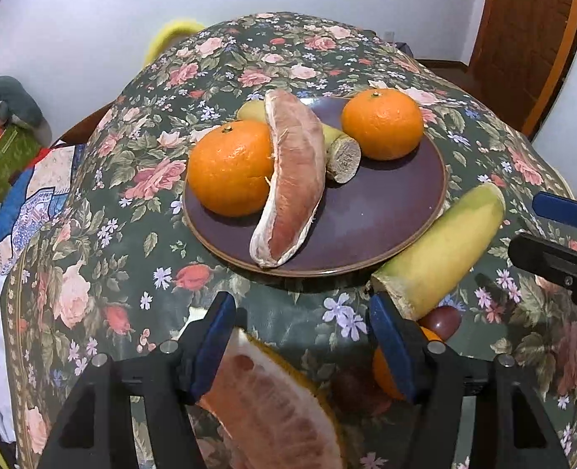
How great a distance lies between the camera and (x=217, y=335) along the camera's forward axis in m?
0.09

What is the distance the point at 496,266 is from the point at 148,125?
0.36 m

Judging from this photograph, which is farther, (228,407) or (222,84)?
(222,84)

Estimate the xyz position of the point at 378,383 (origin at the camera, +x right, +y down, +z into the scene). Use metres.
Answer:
(0.041, 0.070, 0.100)

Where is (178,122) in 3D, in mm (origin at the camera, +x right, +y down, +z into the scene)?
(-135, -134, 270)

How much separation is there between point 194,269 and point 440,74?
2169mm

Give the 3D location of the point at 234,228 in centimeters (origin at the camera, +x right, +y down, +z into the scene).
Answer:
(-3.4, -0.4, 16.1)

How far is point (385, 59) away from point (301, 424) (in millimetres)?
478

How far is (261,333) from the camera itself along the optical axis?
0.433 ft

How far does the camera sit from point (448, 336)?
108 mm

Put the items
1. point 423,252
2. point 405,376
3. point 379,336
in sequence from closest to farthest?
point 405,376, point 379,336, point 423,252

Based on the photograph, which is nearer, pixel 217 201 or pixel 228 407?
pixel 228 407

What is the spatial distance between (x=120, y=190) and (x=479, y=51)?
2387 millimetres

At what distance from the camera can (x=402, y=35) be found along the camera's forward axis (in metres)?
1.22

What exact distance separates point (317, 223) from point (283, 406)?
0.352 feet

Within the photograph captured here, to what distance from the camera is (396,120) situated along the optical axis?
151 millimetres

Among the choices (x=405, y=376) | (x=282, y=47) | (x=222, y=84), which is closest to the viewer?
(x=405, y=376)

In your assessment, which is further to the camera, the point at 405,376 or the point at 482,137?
the point at 482,137

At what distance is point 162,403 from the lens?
0.163 feet

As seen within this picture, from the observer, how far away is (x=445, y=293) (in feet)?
0.36

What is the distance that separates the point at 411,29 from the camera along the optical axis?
1178 mm

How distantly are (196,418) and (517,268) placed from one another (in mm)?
223

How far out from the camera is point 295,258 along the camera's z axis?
0.14 metres
